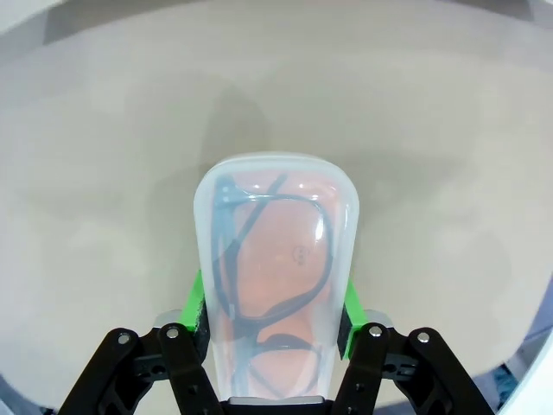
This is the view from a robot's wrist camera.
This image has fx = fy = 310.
**Let me know the depth of the surface at (453, 236). Spell it out.**
one hundred eighty-six millimetres

**Find the depth of the surface at (508, 285). Spell it out.**
two hundred eleven millimetres

**How far does the surface at (298, 188) lie from the point of view of this shot? Spell it out.**
one hundred eighteen millimetres

**Depth reading at the surface at (321, 306)? Spell it out.**
one hundred twenty-seven millimetres

**How far does the surface at (443, 383) lie from the point of view of this shot? Spell it out.**
seventy-three millimetres

**For this image, determine the depth of the surface at (143, 133). Spell it out.**
one hundred forty-seven millimetres

